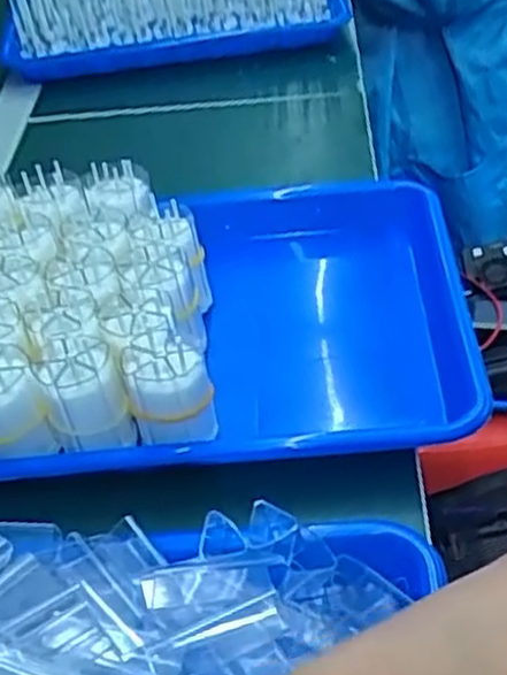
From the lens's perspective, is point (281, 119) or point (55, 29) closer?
point (281, 119)

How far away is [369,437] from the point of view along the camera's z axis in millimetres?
419

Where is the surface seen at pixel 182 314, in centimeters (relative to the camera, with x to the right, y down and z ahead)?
(-4.0, -1.1, 48.9)

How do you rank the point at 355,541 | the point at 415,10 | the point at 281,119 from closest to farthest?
the point at 355,541 → the point at 281,119 → the point at 415,10

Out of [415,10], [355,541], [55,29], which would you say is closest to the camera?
[355,541]

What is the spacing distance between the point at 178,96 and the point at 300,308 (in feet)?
0.832

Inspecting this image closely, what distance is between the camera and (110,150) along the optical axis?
0.812 m

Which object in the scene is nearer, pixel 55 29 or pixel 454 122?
pixel 55 29

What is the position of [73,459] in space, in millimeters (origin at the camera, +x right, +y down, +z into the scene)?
(-90, 62, 427)

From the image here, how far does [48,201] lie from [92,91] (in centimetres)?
29.1

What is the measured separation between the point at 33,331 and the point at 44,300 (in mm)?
23

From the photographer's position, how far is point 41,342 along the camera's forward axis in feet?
1.463

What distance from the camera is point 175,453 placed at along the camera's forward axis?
0.424 m

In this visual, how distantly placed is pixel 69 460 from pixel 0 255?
143mm

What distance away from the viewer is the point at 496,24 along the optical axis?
1.032 metres

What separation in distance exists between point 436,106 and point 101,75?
0.418 m

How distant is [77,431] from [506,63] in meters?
0.804

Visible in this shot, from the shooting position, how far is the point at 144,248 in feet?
1.628

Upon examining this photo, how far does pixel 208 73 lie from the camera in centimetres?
81.3

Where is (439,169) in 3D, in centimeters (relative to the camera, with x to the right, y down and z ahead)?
(23.8, -20.9, 111.0)

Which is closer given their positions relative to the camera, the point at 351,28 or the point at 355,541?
the point at 355,541

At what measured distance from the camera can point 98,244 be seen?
509 mm

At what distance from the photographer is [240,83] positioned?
2.618ft
